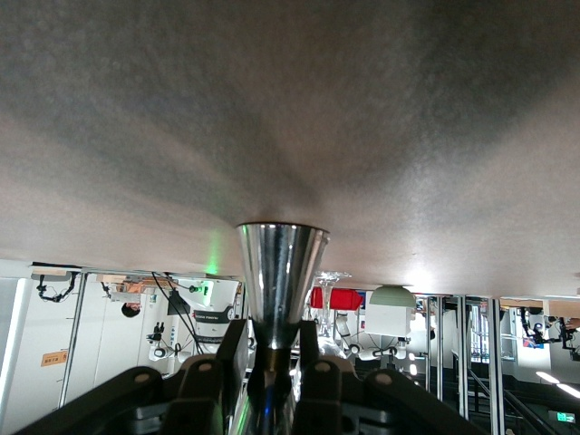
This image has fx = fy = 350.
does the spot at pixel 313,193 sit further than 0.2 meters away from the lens no
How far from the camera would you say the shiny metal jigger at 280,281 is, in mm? roughly 140 millimeters
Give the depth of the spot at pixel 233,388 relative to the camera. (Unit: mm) roughly 134 millimeters
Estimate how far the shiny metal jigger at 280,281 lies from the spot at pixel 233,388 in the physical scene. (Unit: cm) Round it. roughly 4 centimeters
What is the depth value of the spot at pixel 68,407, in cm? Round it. roughly 10 centimeters
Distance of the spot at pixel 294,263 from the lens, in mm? roughly 140 millimeters
